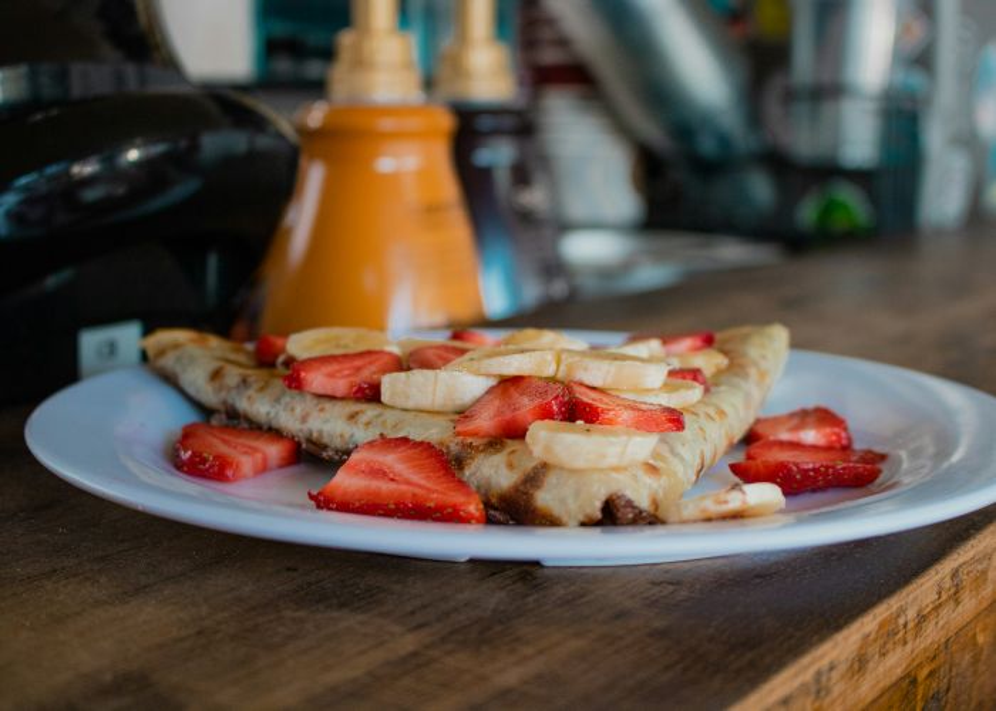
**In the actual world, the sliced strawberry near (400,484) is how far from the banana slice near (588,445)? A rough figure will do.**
Straight line: 4 cm.

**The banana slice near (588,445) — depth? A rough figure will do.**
I'd estimate 42 cm.

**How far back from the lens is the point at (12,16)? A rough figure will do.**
It's 57 cm away.

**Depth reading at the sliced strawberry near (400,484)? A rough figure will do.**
The sliced strawberry near (400,484) sits about 43 cm away.

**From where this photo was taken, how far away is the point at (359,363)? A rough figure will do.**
It's 49 cm away.

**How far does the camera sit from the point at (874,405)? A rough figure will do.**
Looks like 57 cm.

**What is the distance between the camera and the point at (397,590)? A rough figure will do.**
Close to 42 cm.

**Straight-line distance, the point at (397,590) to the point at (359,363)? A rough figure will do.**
That's roughly 9 cm.

